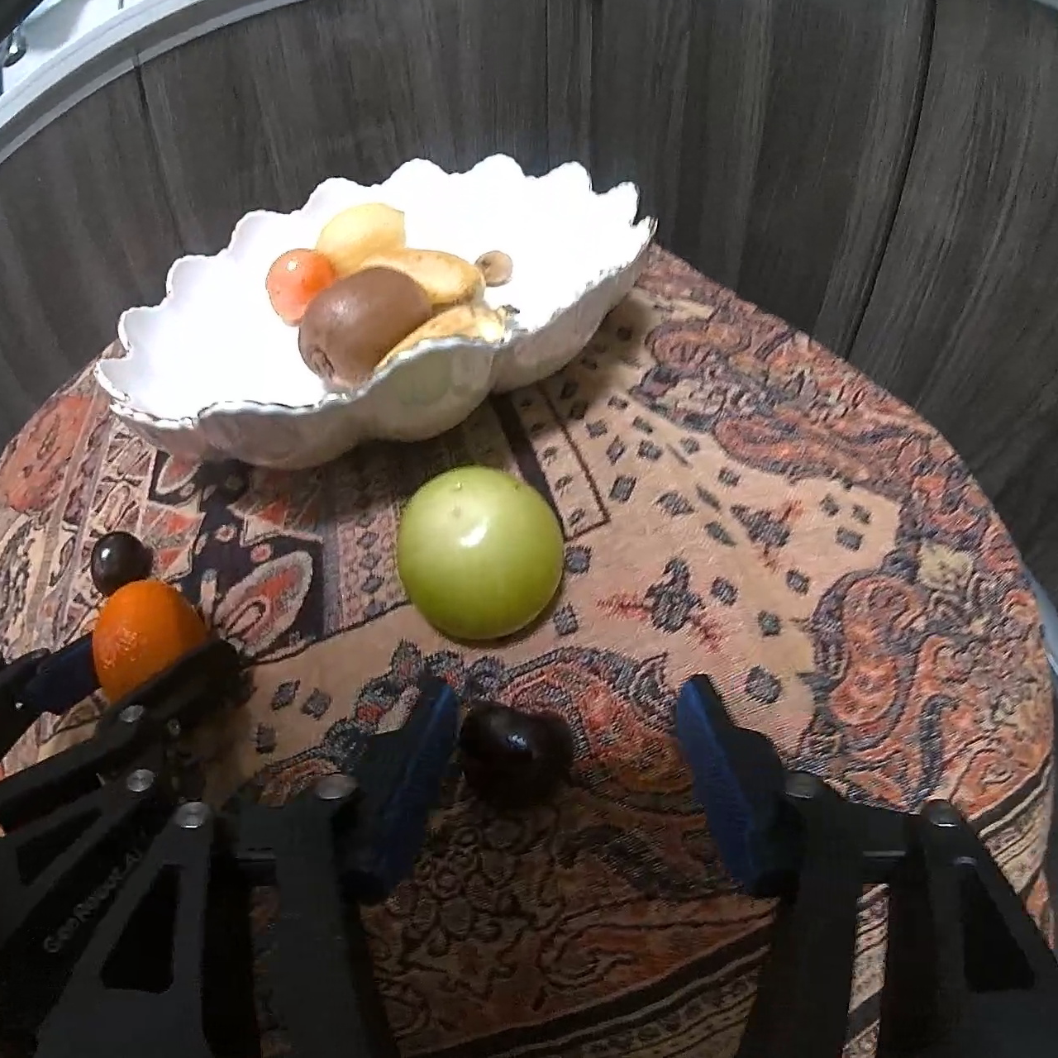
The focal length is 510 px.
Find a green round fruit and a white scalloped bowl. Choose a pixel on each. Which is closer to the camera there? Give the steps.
Green round fruit: pixel (478, 537), depth ≈ 12.6 cm
White scalloped bowl: pixel (212, 377), depth ≈ 21.5 cm
Depths: 12.6 < 21.5
Closer: green round fruit
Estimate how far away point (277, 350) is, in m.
0.24
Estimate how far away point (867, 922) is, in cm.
9.3
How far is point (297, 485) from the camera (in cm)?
19.0
